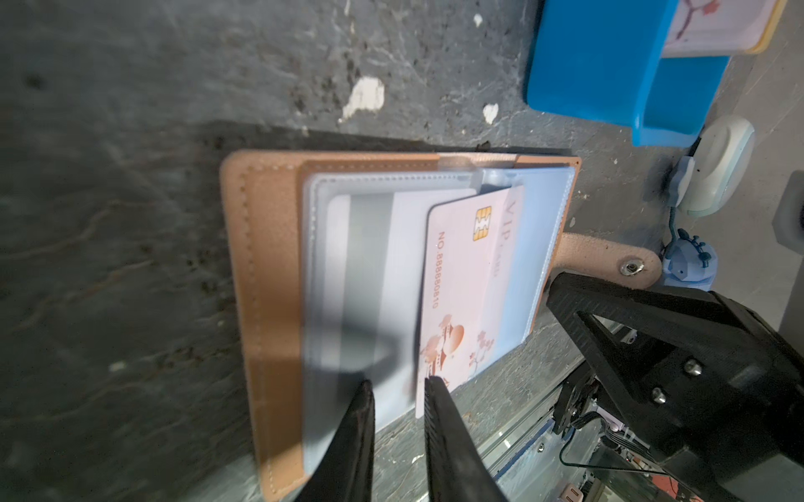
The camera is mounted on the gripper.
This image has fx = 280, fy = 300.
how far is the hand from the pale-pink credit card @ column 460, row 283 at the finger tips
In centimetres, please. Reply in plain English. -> The straight-line distance between the gripper tips and the pale-pink credit card @ column 460, row 283 is 4.5 centimetres.
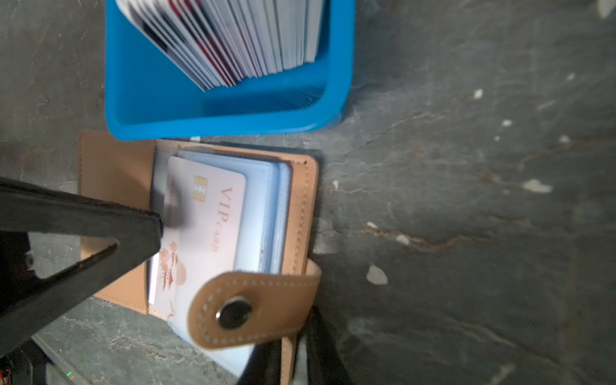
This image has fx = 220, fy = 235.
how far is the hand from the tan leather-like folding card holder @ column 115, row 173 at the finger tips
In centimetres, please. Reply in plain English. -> The straight-line distance between the gripper tips and the tan leather-like folding card holder @ column 115, row 173 is 13.4 centimetres.
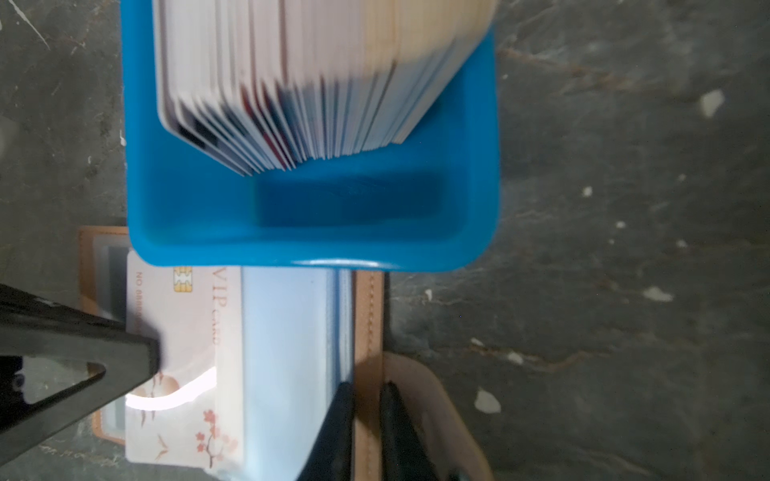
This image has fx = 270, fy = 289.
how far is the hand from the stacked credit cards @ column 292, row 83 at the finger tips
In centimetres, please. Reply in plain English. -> The straight-line distance between the gripper tips and the stacked credit cards @ column 292, row 83 is 9.1 centimetres.
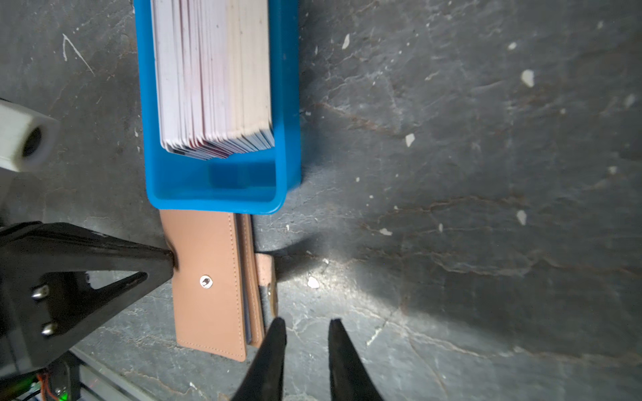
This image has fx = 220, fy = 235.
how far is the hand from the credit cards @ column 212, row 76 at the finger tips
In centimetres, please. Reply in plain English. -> The straight-line distance between the gripper tips and the credit cards @ column 212, row 76 is 11.2 centimetres.
